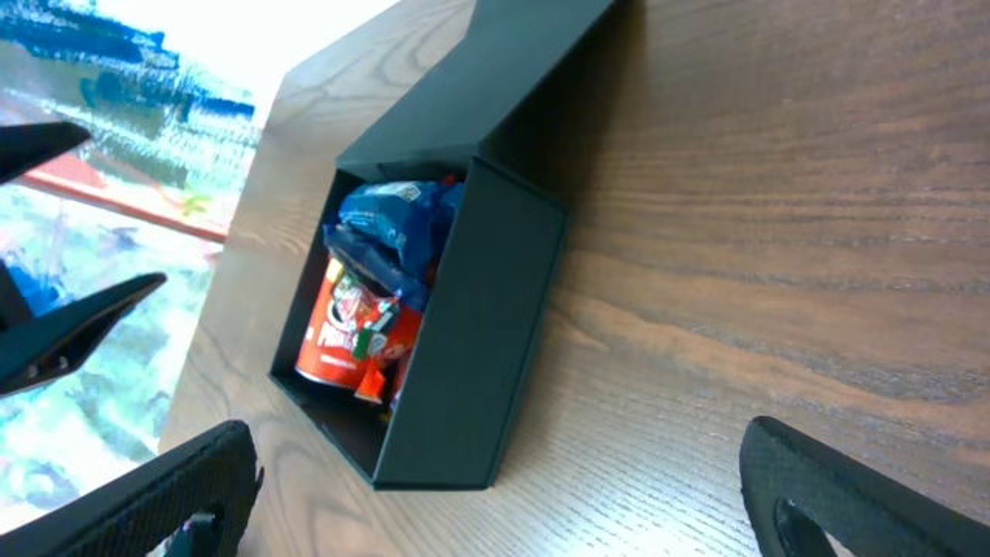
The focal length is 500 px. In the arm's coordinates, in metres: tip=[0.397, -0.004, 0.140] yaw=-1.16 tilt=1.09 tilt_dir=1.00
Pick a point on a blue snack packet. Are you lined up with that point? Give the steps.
Blue snack packet: pixel (399, 211)
Going straight down, the gripper lands at: (782, 475)
Gap right in the picture: about -0.141 m
Gap up in the picture: about 0.140 m
Picture right, in the arm's axes = (cos(yaw), sin(yaw)) = (cos(-1.16), sin(-1.16)) = (0.399, -0.917)
Picture up, in the arm's axes = (-sin(yaw), cos(yaw)) = (0.917, 0.399)
Move = gap right * picture right + gap up * picture up = -0.141 * (0.399, -0.917) + 0.140 * (0.917, 0.399) = (0.072, 0.185) m
New position = tip + move = (0.397, -0.004) + (0.072, 0.185) = (0.469, 0.181) m
Length of the move = sqrt(0.072^2 + 0.185^2) = 0.199 m
Lined up (within 0.02 m)? 0.199 >= 0.02, so no
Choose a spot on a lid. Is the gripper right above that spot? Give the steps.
Lid: pixel (523, 33)
Going straight down, the gripper lands at: (782, 475)
Gap right in the picture: about -0.105 m
Gap up in the picture: about 0.302 m
Picture right, in the arm's axes = (cos(yaw), sin(yaw)) = (cos(-1.16), sin(-1.16)) = (0.399, -0.917)
Picture up, in the arm's axes = (-sin(yaw), cos(yaw)) = (0.917, 0.399)
Move = gap right * picture right + gap up * picture up = -0.105 * (0.399, -0.917) + 0.302 * (0.917, 0.399) = (0.235, 0.217) m
New position = tip + move = (0.397, -0.004) + (0.235, 0.217) = (0.632, 0.213) m
Length of the move = sqrt(0.235^2 + 0.217^2) = 0.320 m
Lined up (within 0.02 m)? 0.320 >= 0.02, so no
